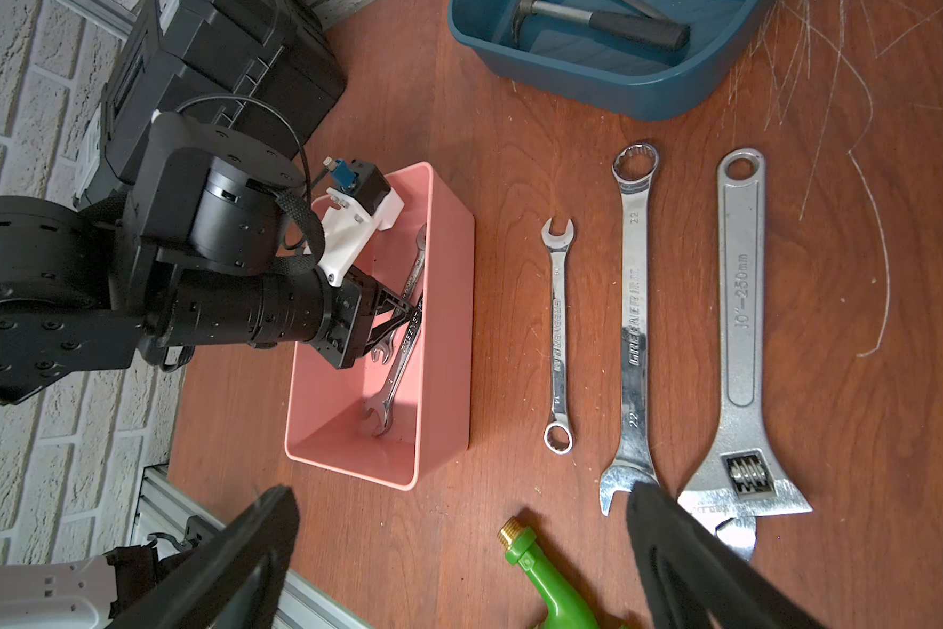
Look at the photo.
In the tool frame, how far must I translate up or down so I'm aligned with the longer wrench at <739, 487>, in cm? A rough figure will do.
Move the gripper 10 cm down.
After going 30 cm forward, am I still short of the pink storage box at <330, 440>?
no
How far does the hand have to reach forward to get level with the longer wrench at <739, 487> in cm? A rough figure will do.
I'd say 8 cm.
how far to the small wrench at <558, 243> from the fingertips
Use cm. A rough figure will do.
approx 24 cm
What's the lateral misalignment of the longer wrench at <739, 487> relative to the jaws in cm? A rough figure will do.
From here, 16 cm to the right.
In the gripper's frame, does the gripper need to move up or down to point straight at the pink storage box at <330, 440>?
Move the gripper down.
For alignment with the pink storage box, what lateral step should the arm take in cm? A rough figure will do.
14 cm to the left, roughly.
